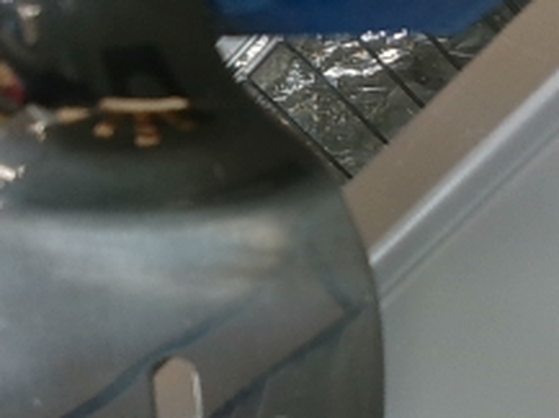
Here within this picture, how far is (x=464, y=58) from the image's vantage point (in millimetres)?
324

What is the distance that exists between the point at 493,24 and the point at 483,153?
0.170 m

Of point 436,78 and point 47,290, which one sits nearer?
point 47,290

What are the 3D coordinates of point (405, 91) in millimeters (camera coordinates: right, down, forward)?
(54, -50, 334)

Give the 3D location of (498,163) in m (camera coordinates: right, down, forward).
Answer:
(0.047, -0.010, 0.168)

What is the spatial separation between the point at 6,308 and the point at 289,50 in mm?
252

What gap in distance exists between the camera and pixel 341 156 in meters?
0.341

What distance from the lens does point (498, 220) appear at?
0.172 metres

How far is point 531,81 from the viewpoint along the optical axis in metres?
0.167

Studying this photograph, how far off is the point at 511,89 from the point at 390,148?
0.031m

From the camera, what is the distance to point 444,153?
173 mm

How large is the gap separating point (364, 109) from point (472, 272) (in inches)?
6.66

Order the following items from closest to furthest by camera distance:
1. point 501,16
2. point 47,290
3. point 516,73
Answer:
point 47,290 → point 516,73 → point 501,16

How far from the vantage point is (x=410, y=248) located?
0.173m

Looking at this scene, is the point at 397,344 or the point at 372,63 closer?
the point at 397,344

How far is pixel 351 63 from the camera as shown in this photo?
1.071 feet

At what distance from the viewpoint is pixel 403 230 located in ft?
0.565

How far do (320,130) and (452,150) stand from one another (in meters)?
0.166

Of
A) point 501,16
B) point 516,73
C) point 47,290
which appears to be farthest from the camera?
point 501,16

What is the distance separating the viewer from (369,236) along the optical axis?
6.93 inches

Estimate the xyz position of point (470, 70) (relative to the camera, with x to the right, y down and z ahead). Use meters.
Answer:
(0.044, -0.032, 0.181)

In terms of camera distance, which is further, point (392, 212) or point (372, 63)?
point (372, 63)
